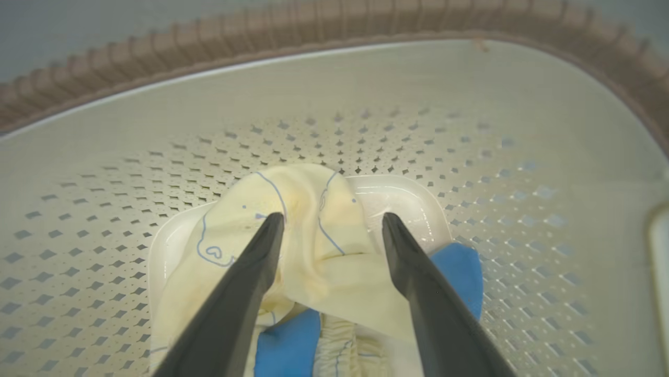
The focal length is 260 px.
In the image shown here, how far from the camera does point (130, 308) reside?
17.4 centimetres

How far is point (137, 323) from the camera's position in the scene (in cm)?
17.6

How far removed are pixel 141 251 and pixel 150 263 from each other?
0.040 ft

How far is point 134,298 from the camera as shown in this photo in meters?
0.178

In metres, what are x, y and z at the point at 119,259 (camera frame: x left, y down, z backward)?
(0.146, 0.054, -0.169)

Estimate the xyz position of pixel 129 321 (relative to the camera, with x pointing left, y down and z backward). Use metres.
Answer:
(0.144, 0.098, -0.172)

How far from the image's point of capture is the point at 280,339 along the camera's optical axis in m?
0.156

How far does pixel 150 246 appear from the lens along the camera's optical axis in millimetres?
185

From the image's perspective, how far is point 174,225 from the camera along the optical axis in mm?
188

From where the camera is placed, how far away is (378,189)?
0.607 feet

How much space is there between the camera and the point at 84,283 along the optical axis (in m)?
0.152
